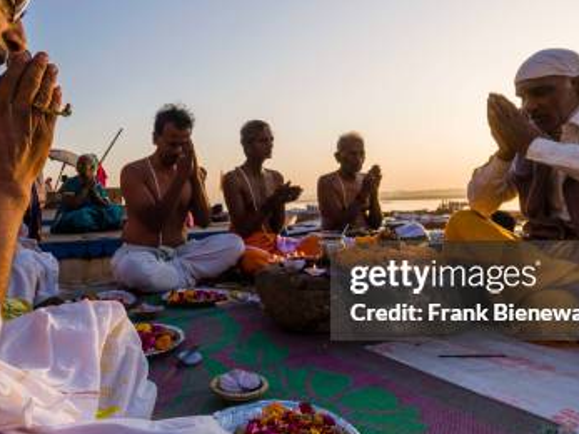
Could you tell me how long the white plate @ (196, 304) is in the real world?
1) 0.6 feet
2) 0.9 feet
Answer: 2) 0.9 feet
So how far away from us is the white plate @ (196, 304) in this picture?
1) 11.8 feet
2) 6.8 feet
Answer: 2) 6.8 feet
